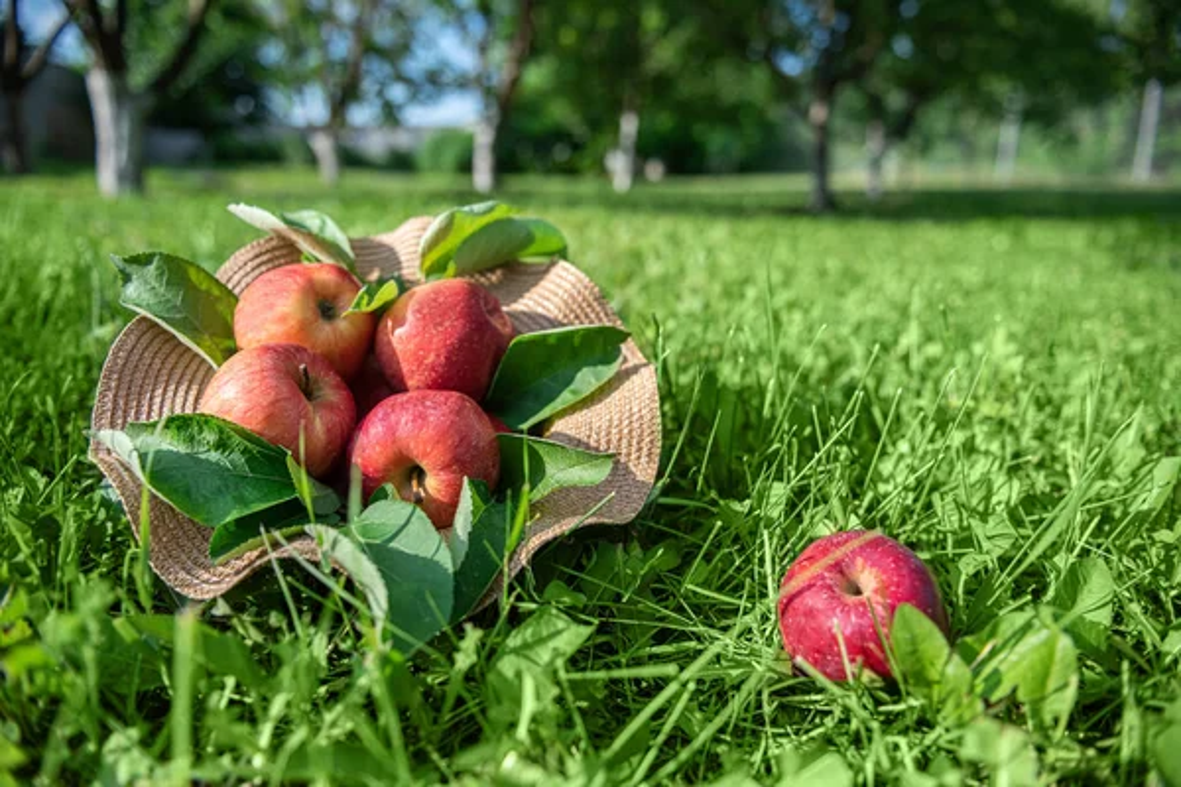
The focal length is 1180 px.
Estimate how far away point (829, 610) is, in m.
0.51
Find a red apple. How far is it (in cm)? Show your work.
Pixel: (851, 601)
Endpoints: (784, 644), (918, 559)
Span in pixels = sqrt((918 - 784)**2 + (644 - 559)**2) = 159 px
Physical span ~ 7.0 cm
Depth = focal length * physical span / span in pixels = 1180 * 7.0 / 159 = 51.9 cm
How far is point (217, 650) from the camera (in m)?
0.47
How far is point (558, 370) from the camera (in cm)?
65.7
